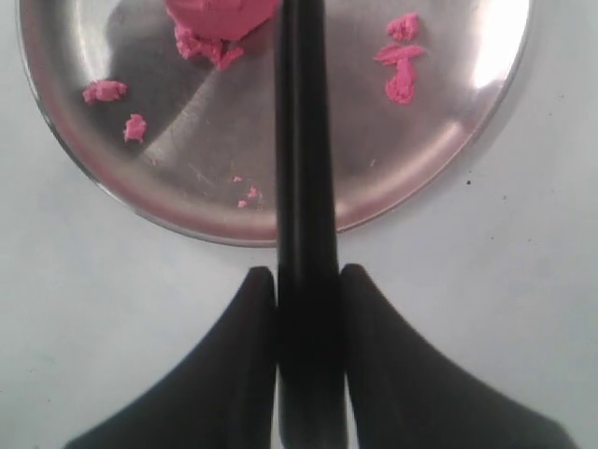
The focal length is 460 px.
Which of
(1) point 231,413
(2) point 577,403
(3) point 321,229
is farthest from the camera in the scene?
(2) point 577,403

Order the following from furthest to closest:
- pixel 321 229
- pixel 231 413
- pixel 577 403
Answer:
pixel 577 403 → pixel 321 229 → pixel 231 413

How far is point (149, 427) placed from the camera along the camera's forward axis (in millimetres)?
62

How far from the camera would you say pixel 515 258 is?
0.241 metres

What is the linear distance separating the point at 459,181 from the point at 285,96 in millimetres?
150

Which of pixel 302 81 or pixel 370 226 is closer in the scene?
pixel 302 81

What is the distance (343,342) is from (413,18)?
0.202 m

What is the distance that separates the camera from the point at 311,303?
0.102m

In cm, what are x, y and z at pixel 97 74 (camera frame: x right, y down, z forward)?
(-11.2, -7.2, 25.8)

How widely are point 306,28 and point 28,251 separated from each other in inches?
9.06

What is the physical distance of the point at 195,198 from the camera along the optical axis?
0.797 ft

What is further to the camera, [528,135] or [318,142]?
[528,135]

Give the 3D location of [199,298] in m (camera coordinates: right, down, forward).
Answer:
(-0.055, 0.054, 0.259)

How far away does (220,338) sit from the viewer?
0.284 ft

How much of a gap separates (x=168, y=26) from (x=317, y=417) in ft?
0.730

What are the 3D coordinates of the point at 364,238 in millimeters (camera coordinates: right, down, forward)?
(36, 19, 250)

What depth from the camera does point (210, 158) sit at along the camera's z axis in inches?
9.74

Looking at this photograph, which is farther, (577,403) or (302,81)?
(577,403)

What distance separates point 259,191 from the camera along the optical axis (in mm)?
241

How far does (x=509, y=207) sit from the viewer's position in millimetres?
243

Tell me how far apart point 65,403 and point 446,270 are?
0.746 ft

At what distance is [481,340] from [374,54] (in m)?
0.159

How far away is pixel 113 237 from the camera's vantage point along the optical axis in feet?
0.877
